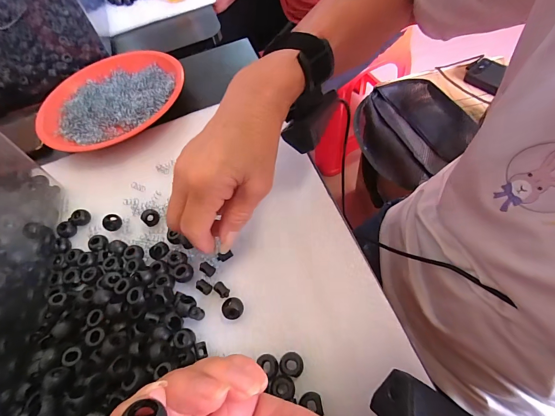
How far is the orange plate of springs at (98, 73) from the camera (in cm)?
39.8
